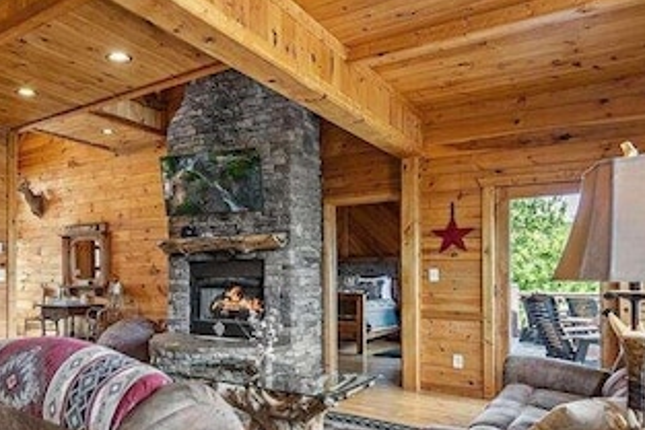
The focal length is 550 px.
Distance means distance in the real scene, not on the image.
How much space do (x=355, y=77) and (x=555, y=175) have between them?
2080 mm

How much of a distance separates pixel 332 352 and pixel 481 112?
2.86 metres

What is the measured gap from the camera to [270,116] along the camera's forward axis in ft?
20.0

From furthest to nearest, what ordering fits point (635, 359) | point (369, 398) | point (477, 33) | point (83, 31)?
1. point (369, 398)
2. point (477, 33)
3. point (83, 31)
4. point (635, 359)

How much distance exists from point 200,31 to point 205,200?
3.57 meters

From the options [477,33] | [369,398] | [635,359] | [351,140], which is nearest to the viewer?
[635,359]

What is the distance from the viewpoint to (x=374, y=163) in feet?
20.7

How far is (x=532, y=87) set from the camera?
528 centimetres

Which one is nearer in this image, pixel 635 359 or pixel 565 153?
pixel 635 359

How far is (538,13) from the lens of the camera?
3692mm

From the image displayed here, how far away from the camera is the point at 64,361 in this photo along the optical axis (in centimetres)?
115

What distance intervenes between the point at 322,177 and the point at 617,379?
12.9ft

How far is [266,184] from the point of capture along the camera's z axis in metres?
5.94

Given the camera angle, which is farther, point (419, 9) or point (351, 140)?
point (351, 140)

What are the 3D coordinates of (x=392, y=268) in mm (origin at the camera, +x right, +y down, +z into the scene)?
(1096, 975, 10041)

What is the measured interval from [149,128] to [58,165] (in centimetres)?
206

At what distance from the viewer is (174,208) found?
6.28 m

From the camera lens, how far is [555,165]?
5.34m

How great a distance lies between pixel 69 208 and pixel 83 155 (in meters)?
0.81

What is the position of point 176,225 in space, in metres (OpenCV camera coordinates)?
(-1.75, 0.12, 6.31)

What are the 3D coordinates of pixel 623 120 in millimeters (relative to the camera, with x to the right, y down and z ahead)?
(2244, -690, 5146)

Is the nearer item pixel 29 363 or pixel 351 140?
pixel 29 363

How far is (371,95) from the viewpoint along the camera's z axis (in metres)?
4.64
